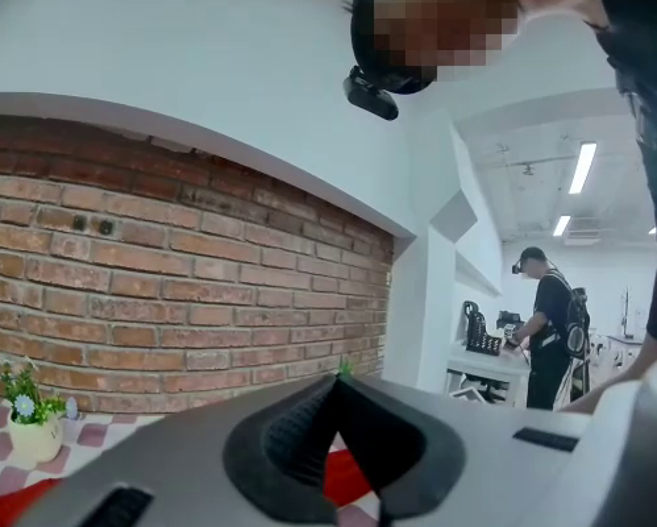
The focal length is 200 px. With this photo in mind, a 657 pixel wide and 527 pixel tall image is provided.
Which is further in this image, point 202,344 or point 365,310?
point 365,310

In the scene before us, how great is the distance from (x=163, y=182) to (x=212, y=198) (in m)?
0.13

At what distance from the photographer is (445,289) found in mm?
973

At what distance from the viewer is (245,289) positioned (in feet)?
1.73

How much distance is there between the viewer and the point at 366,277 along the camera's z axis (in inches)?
33.85

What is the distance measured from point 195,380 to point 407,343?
84.2 centimetres

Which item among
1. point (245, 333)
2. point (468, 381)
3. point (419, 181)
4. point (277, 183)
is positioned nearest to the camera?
point (245, 333)

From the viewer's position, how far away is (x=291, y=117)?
1.582 ft

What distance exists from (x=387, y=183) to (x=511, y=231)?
17.503 feet

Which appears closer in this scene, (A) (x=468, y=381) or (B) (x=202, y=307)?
(B) (x=202, y=307)

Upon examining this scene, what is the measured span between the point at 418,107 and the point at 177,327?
1.54 m

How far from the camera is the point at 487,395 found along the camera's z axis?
1524 millimetres

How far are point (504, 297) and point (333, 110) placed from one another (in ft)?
18.57

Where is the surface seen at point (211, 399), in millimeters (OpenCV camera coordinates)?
(-325, 365, 426)

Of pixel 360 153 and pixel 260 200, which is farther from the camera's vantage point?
pixel 360 153

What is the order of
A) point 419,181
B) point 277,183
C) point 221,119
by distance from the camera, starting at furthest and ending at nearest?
point 419,181, point 277,183, point 221,119

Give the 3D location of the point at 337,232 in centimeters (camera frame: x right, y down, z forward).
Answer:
(3.5, -11.9, 75.9)

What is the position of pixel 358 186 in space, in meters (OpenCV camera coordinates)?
(0.100, -0.260, 0.645)

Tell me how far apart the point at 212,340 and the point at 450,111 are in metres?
1.57

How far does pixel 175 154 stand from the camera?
0.41m

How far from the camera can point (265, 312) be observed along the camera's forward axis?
0.56 meters

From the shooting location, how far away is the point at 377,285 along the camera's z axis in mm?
908

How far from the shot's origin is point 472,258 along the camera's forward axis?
1.58 meters
